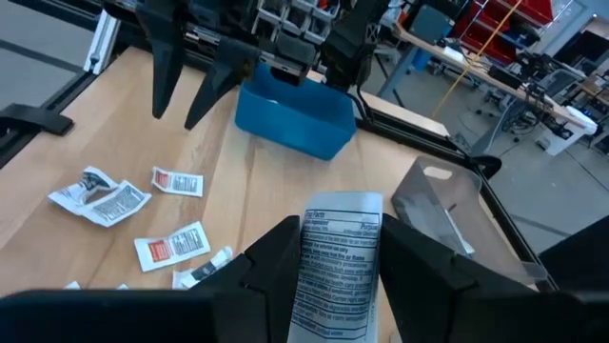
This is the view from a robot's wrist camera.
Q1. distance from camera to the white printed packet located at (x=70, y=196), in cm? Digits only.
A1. 27.7

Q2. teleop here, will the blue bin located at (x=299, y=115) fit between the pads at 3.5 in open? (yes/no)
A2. no

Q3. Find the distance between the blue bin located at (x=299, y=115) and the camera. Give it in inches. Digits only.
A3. 17.4

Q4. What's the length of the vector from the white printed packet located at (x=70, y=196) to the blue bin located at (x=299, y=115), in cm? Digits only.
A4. 28.0

